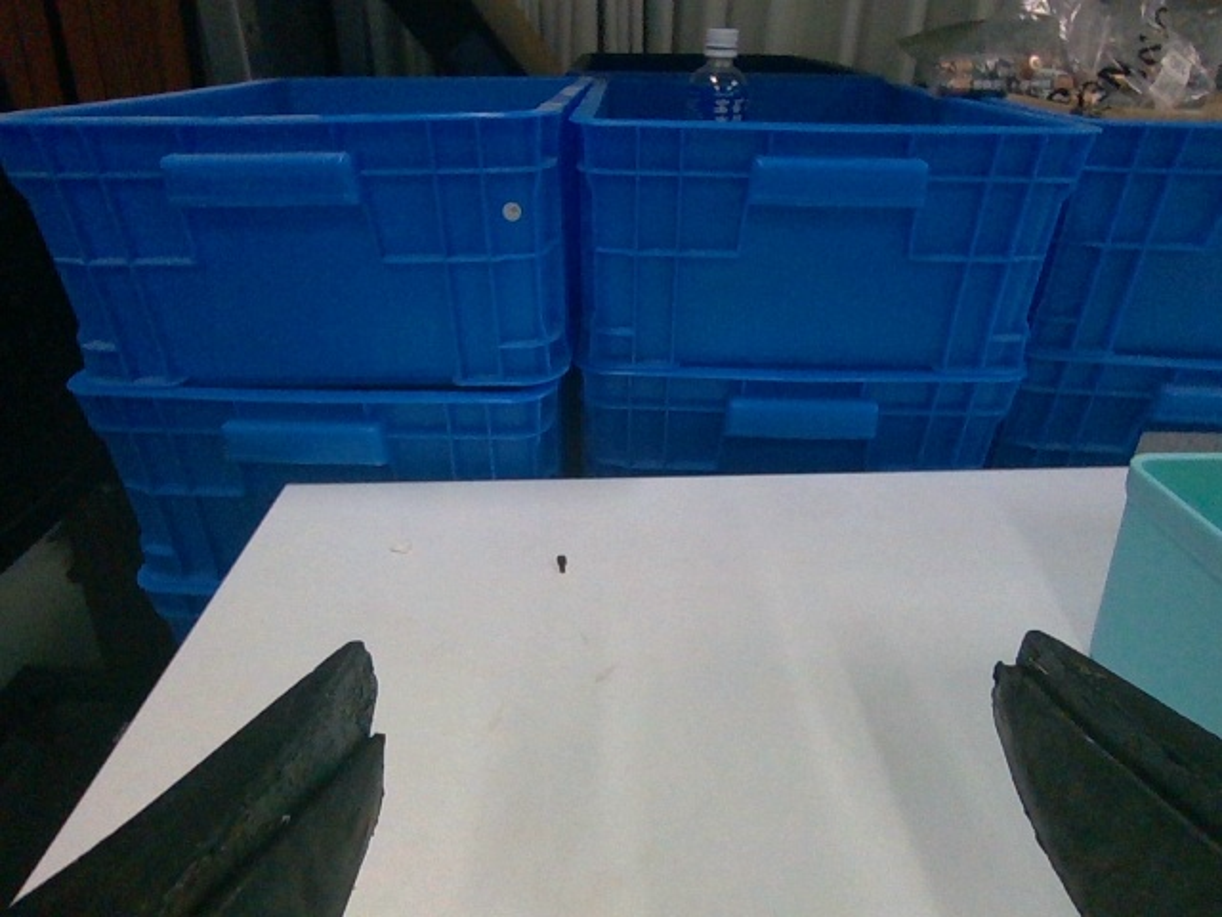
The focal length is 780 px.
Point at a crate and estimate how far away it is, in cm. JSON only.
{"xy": [308, 234], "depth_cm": 43.5}
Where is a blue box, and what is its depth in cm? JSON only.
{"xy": [684, 421], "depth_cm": 54.1}
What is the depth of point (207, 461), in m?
0.511
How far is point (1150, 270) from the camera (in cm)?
52.4
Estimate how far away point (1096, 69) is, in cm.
65.8
